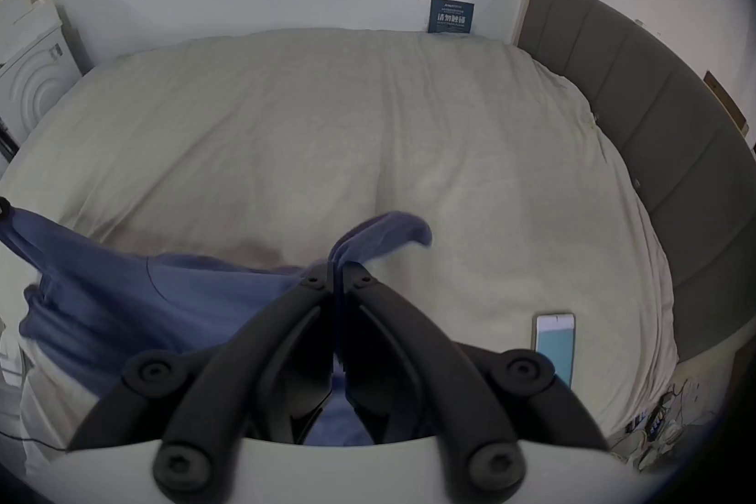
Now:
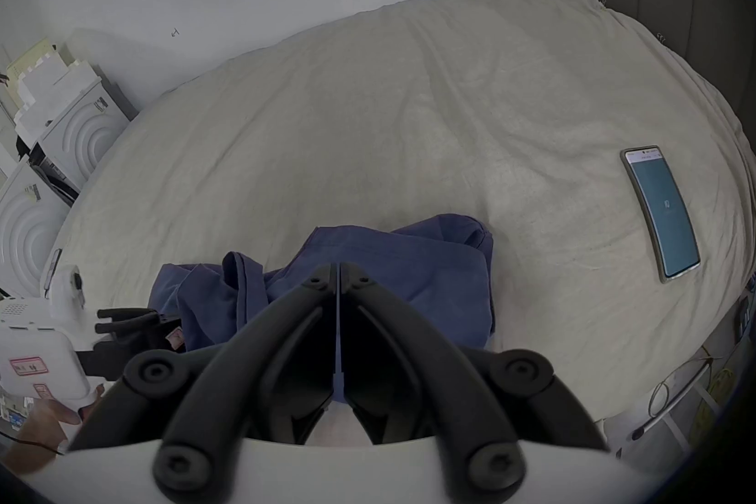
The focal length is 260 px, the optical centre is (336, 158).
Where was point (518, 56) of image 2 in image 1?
[482, 168]
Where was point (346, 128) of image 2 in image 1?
[278, 211]
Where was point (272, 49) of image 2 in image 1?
[237, 44]
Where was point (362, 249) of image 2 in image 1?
hidden
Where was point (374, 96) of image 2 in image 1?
[317, 175]
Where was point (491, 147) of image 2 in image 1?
[411, 287]
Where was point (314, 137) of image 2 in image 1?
[244, 209]
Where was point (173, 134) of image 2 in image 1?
[113, 127]
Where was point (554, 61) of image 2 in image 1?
[516, 187]
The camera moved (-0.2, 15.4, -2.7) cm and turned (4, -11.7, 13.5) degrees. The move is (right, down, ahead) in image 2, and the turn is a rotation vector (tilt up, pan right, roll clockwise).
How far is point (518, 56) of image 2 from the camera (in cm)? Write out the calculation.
Match in image 1: (482, 168)
Lens distortion: too large to triangulate
Estimated depth ≈ 35.7 cm
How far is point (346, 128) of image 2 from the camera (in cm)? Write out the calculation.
Match in image 1: (278, 211)
Lens distortion: small
Corrected for the turn = (278, 211) rotated by (-4, 11.7, -13.5) degrees = (347, 235)
Parallax in y = 235 - 128 = 107 px
Pixels from centre = 235 - 158 = 77 px
Depth = (focal length × move down - pixels from centre × move ahead) / parallax = (260 × 15.4 - 77 × (-2.7)) / 107 = (4004 - (-207.9)) / 107 = 4211.9 / 107 = 39.4 cm
